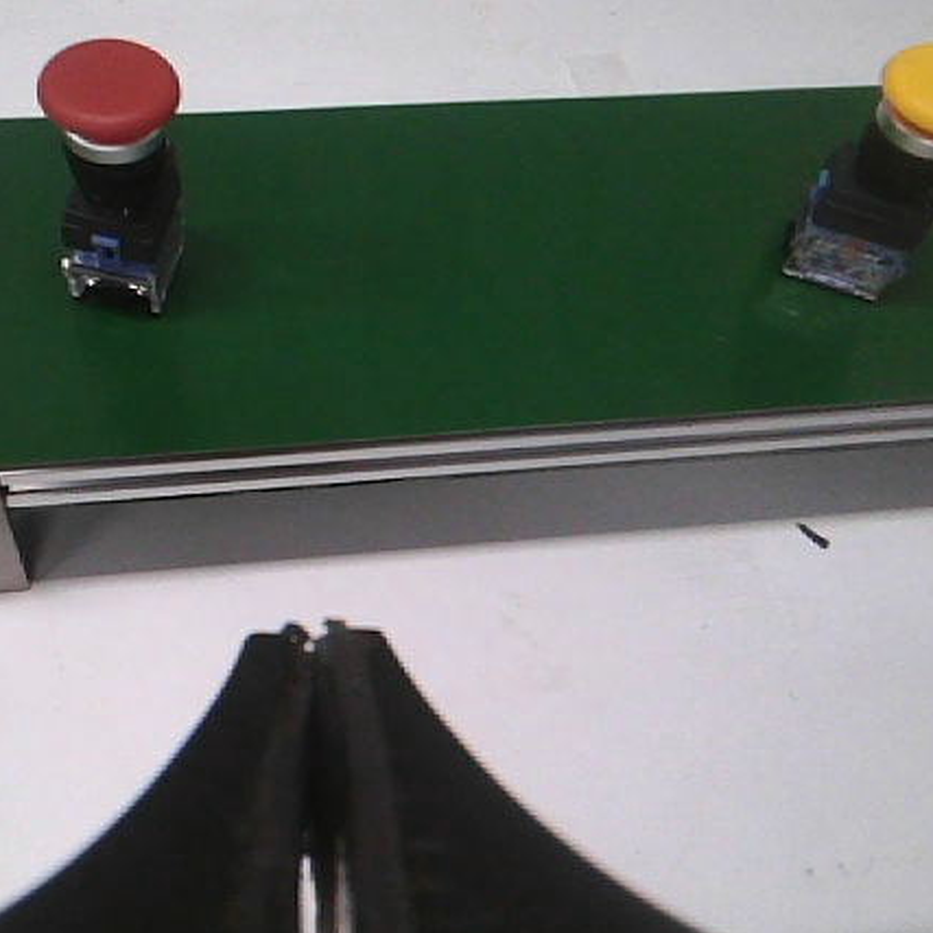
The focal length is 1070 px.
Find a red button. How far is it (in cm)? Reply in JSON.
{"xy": [108, 90], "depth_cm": 29.2}
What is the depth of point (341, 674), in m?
0.100
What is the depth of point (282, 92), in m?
0.515
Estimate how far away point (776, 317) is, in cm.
36.0
